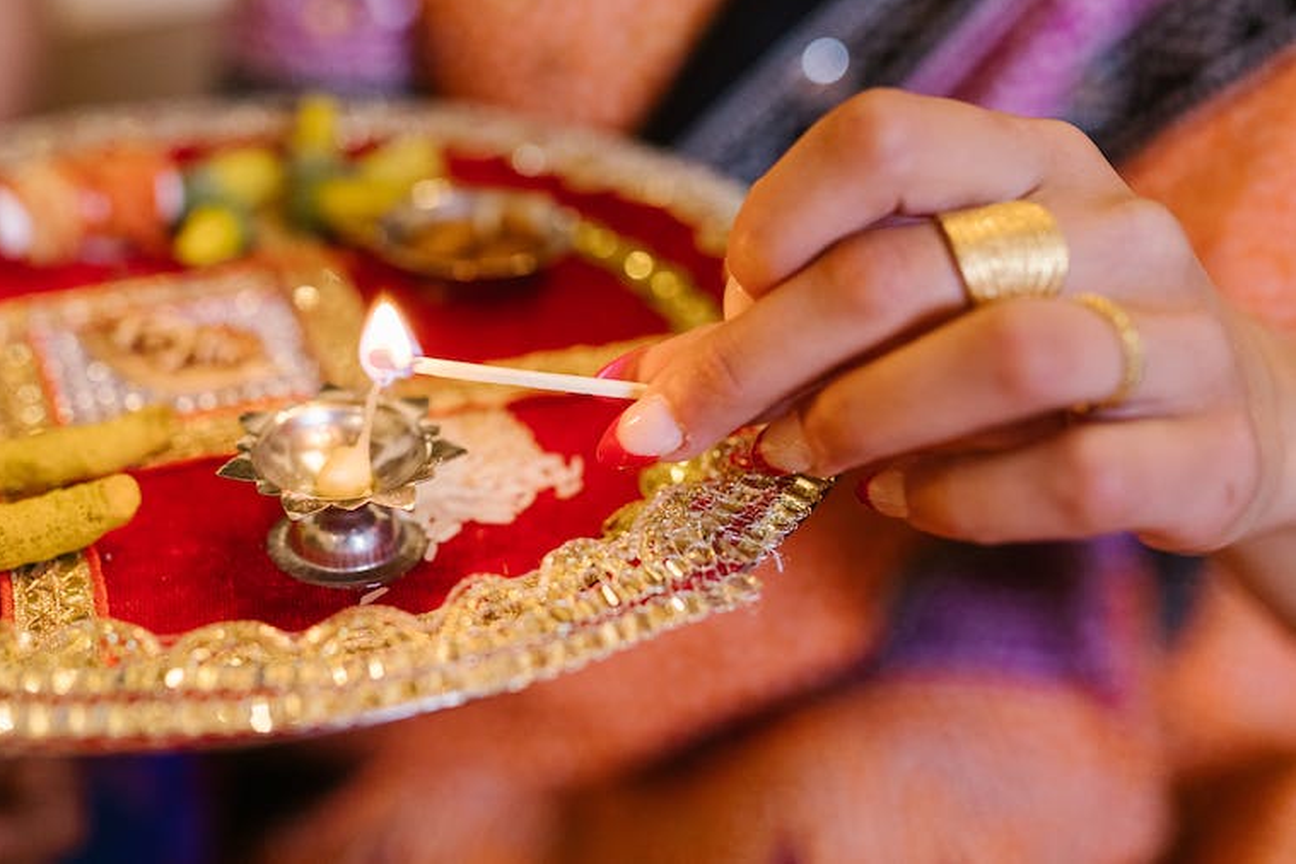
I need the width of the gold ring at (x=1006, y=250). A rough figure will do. 2 cm
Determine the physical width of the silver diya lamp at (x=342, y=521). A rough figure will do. 4 cm
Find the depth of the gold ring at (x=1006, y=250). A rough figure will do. 31 cm
